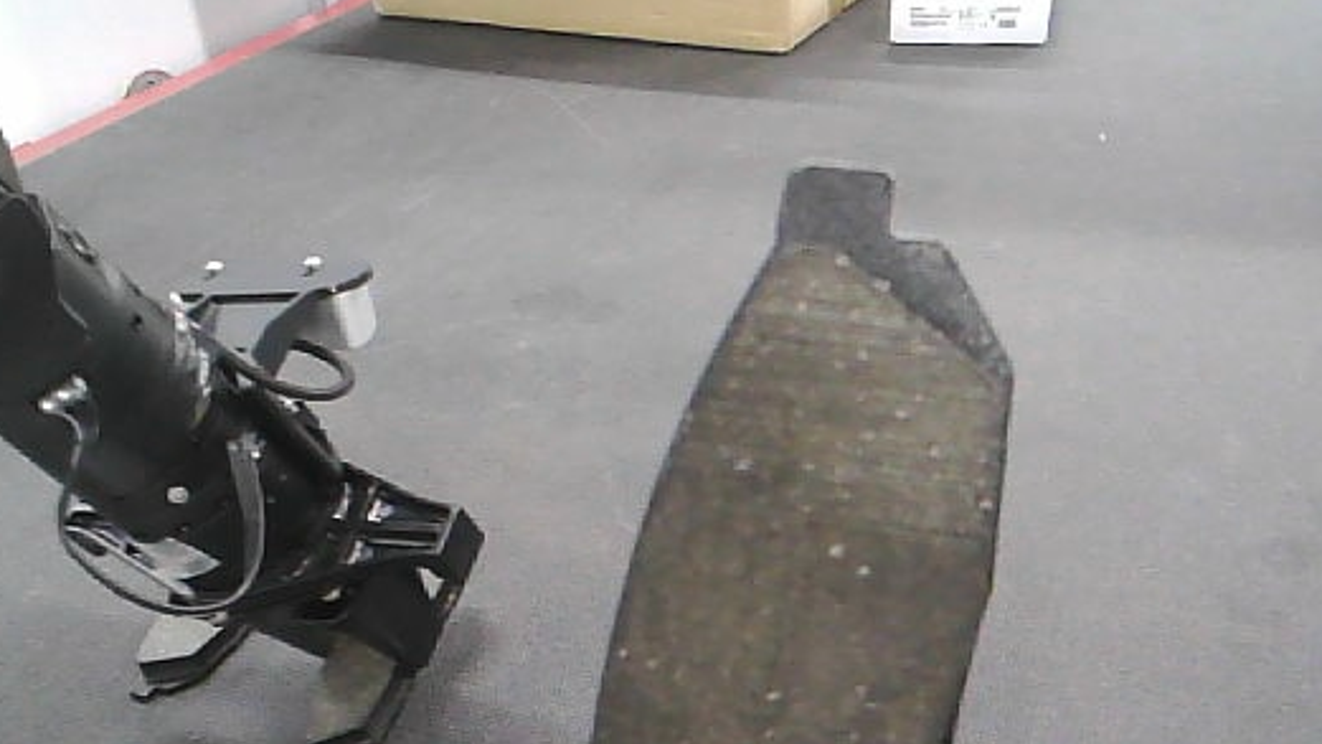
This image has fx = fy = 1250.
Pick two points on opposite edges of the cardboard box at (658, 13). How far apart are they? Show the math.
Real span ≈ 46.2 cm
Edge pixels: (384, 13), (838, 13)
Apparent span = 838 − 384 = 454 px
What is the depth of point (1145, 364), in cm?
67.8
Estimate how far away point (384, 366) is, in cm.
71.4
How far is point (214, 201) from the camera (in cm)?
92.2
